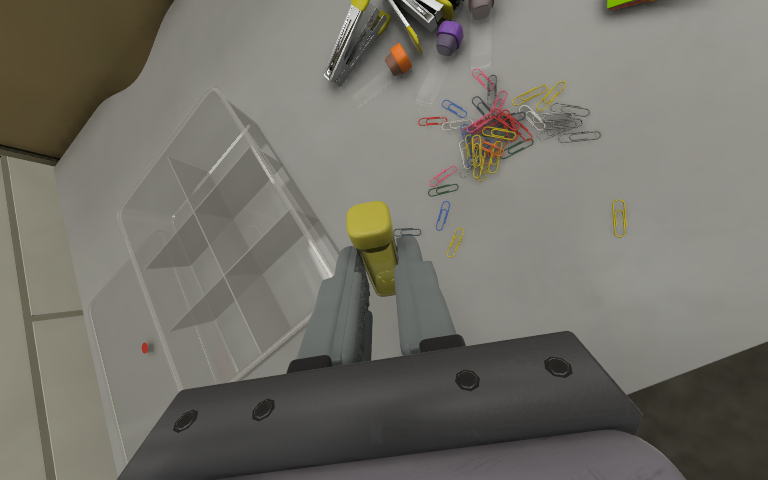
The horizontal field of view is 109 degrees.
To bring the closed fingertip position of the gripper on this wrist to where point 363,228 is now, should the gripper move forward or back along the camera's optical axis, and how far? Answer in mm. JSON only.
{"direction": "back", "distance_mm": 33}

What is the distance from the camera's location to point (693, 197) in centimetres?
18.0

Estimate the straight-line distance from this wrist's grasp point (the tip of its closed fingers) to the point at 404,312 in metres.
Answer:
0.062

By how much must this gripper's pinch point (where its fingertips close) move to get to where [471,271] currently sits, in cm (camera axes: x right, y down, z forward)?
(7.3, 1.3, 7.6)

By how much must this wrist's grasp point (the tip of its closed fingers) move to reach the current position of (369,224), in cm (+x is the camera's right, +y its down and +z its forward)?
(-0.5, -2.0, -3.3)

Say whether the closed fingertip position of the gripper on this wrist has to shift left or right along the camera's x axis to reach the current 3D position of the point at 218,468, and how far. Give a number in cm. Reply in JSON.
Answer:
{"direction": "left", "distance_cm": 2.9}

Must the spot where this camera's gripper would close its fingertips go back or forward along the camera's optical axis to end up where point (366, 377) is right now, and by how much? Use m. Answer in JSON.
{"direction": "back", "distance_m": 0.092}

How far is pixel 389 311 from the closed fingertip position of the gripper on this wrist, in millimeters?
114

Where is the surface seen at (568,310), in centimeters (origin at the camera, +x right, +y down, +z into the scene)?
(13.4, 5.1, 20.1)

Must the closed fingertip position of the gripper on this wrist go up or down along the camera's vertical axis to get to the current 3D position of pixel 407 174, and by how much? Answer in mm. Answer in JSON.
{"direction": "up", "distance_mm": 74}

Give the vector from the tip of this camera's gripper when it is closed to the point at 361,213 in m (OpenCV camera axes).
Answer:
(-0.009, -0.025, -0.028)

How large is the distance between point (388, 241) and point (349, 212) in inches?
0.88

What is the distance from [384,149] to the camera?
26.9 cm

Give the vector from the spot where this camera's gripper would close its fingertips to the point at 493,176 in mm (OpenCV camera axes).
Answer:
(91, -65, 75)

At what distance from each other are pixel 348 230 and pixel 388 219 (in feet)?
0.059

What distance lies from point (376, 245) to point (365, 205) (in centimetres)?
1.9

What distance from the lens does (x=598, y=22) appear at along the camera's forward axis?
8.18 inches

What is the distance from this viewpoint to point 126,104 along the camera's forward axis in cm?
45.8

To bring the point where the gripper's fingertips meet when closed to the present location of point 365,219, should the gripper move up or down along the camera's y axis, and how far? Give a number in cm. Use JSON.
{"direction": "up", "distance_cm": 2.2}

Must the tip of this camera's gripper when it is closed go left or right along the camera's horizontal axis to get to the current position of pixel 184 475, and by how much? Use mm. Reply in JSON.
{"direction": "left", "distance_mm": 35}
